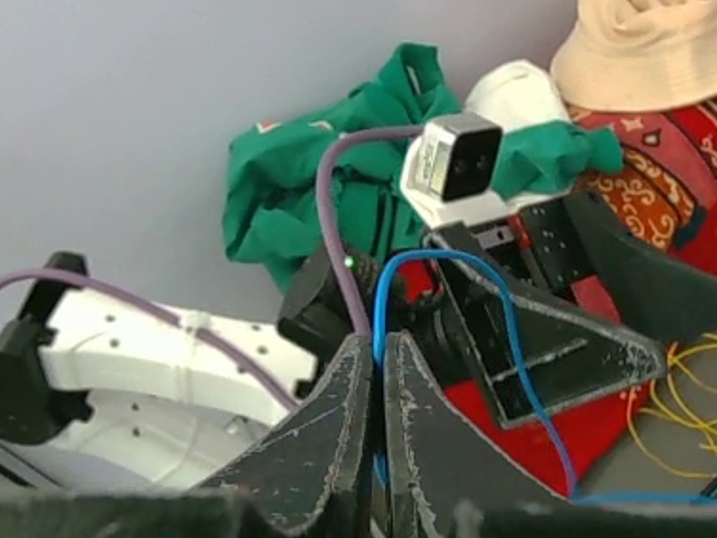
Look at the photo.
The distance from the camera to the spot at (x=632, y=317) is 40.2 centimeters.
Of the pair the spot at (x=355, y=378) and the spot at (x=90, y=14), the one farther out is the spot at (x=90, y=14).
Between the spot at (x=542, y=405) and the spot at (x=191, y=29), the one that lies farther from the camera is the spot at (x=191, y=29).
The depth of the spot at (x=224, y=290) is 90.9 centimeters.
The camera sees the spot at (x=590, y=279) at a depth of 42.9 centimeters.
